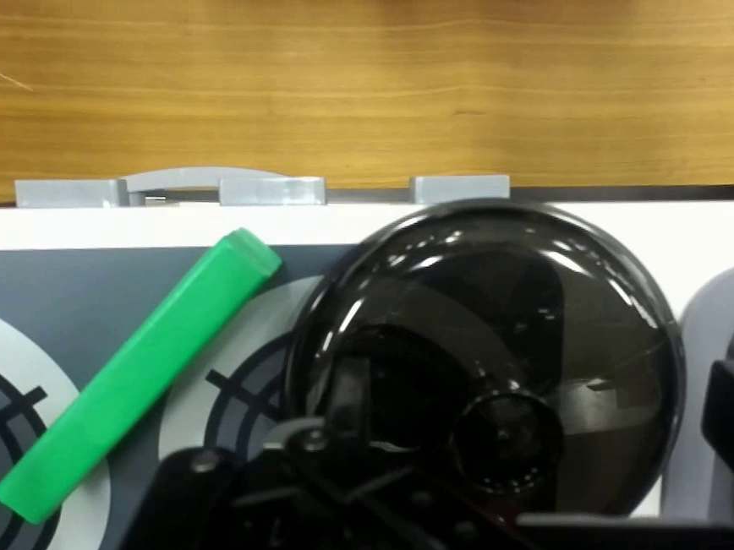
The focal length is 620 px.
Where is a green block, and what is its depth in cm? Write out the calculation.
Pixel: (138, 377)
Edge pixels: (12, 511), (261, 241)
Apparent size = sqrt((261 - 12)^2 + (511 - 241)^2) = 367 px
True size ≈ 9.5 cm
Depth = focal length * true size / apparent size = 620 * 9.5 / 367 = 16.0 cm
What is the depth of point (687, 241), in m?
0.19
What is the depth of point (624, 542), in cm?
9.2
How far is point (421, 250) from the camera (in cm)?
17.4
